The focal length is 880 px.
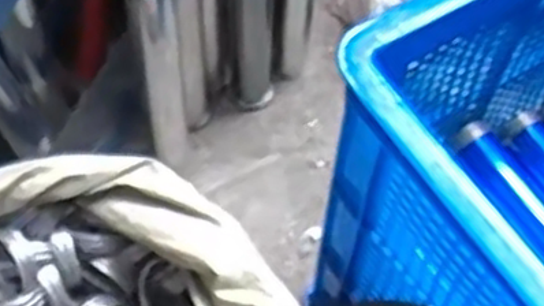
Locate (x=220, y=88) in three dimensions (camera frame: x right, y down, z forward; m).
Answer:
(-0.067, -0.085, 1.146)

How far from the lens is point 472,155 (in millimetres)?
856

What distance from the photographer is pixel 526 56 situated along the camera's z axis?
0.895m

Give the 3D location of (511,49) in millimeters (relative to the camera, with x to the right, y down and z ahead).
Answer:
(244, -105, 896)

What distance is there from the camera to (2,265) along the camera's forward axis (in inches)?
26.64

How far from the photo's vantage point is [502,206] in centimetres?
83.5

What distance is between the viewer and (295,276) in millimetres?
1076

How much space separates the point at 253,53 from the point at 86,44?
0.697 ft

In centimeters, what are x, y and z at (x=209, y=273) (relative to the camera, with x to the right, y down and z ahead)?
(-4.5, 8.7, 63.7)

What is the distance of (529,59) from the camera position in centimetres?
89.4

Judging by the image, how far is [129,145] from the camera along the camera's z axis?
1.031m

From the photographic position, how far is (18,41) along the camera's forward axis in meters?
0.952

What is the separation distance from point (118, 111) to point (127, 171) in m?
0.355

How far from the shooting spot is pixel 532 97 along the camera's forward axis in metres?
0.922

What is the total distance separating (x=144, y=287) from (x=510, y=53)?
447 millimetres
